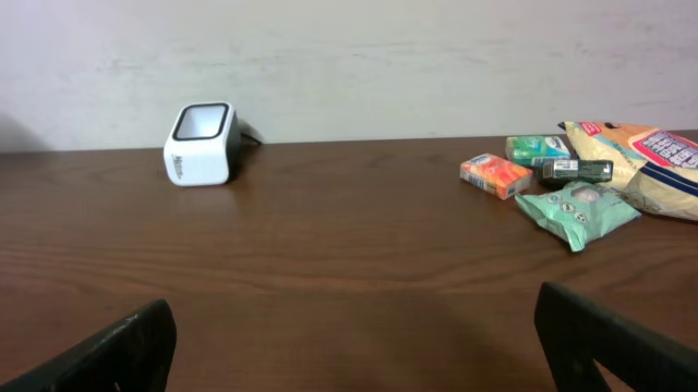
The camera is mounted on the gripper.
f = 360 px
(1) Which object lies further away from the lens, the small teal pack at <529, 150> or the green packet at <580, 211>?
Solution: The small teal pack sits farther back.
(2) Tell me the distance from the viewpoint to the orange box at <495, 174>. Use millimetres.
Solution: I'd say 428 millimetres.
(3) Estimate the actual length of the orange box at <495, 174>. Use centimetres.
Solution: close to 8 centimetres
